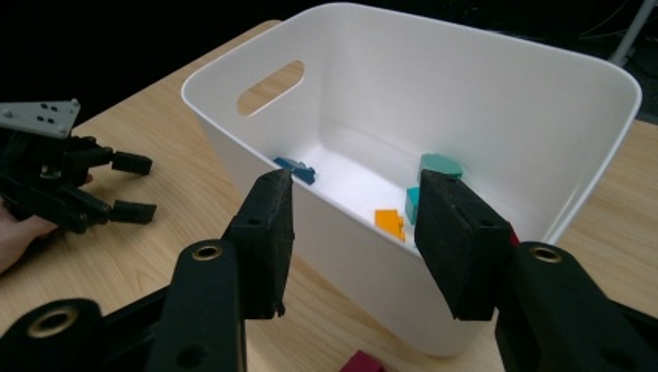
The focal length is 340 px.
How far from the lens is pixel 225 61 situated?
0.275m

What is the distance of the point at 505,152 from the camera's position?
28.0 cm

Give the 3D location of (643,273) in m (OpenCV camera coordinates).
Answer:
(0.243, 0.068, 0.259)

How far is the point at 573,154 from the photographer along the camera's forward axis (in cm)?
23.3

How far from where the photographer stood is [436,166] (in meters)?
0.309

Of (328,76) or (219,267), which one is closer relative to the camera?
(219,267)

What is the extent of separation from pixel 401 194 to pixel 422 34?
145 millimetres

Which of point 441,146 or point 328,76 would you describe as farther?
point 328,76

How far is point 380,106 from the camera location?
35.4 cm

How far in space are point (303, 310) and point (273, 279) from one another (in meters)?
0.216

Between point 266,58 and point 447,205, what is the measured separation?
0.261 metres

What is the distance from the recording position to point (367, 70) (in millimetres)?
337

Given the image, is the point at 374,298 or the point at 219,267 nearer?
the point at 219,267

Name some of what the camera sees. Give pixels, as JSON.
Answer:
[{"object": "orange block", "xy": [388, 222]}, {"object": "blue block", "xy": [297, 169]}]

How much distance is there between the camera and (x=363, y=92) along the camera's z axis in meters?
0.356

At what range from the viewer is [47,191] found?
0.299 metres

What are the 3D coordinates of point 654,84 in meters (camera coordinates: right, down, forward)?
(1.283, -0.399, 1.323)

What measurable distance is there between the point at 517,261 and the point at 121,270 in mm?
360
